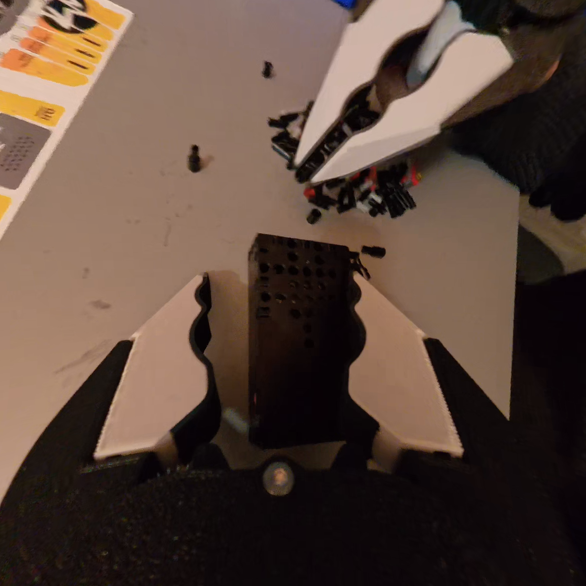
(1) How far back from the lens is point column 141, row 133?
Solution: 17.0 centimeters from the camera.
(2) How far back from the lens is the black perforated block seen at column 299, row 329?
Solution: 13.8 centimeters from the camera.
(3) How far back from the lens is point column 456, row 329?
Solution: 21.2 centimeters from the camera.
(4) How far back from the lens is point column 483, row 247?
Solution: 25.7 centimeters from the camera.
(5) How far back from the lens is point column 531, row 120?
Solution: 26.9 centimeters from the camera.
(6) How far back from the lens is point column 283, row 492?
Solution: 5.0 centimeters from the camera.
